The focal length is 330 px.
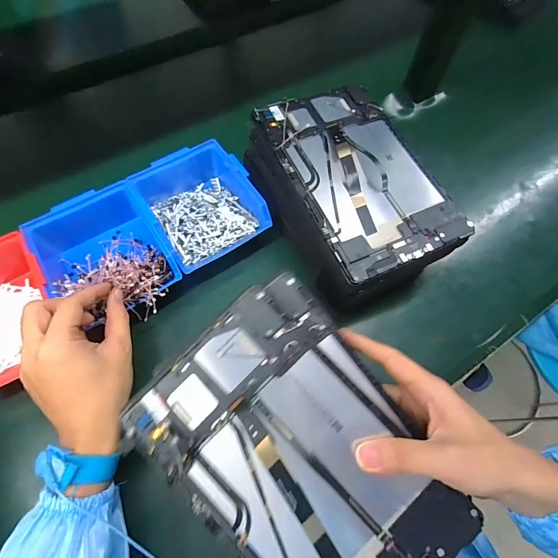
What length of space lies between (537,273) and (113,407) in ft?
1.75

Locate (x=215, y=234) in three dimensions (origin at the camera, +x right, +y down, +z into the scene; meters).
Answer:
(-0.080, -0.056, 0.414)

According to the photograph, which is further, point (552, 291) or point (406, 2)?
point (406, 2)

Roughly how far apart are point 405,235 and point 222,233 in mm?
213

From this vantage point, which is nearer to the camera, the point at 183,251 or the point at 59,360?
the point at 59,360

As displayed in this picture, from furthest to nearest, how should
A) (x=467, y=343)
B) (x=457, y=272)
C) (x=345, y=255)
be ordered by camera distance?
(x=457, y=272), (x=467, y=343), (x=345, y=255)

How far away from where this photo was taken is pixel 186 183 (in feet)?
1.47

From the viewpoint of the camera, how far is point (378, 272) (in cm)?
31.1

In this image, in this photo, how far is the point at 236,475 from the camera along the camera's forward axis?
0.25 metres

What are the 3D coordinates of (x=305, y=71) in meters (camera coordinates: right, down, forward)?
(0.064, -0.513, 0.813)

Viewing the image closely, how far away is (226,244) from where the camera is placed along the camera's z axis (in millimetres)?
408

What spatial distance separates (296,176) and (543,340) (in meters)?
0.66

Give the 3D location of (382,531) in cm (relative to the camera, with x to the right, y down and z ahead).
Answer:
(7.5, 18.4, 24.0)

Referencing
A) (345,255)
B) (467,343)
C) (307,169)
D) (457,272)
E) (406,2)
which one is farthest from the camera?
(406,2)

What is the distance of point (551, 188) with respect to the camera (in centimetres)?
50.2

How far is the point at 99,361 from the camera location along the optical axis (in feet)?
0.90

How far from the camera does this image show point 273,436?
0.25 meters

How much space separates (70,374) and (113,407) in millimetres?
45

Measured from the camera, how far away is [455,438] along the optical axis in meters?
0.25

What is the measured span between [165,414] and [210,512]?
0.08m

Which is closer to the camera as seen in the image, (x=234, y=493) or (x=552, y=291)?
(x=234, y=493)

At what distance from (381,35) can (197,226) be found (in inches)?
29.45

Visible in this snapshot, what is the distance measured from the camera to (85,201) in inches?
14.74
